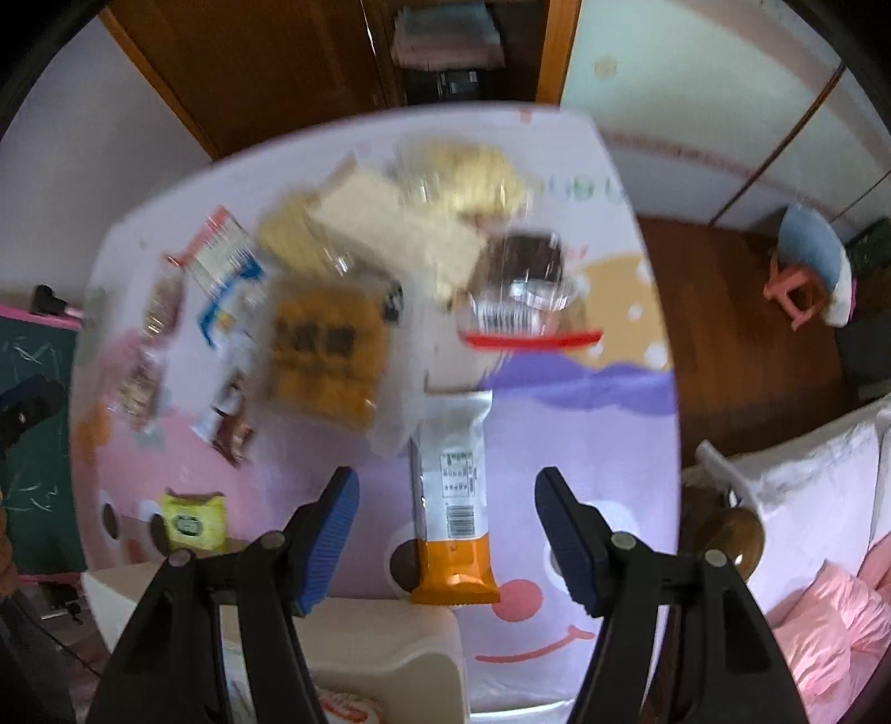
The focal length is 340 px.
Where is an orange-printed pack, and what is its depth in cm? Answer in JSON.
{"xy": [323, 357], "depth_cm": 16.9}
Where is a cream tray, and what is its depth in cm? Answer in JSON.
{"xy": [385, 641], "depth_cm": 12.1}
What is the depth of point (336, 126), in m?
0.253
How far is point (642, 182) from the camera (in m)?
0.742
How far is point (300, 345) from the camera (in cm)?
17.2
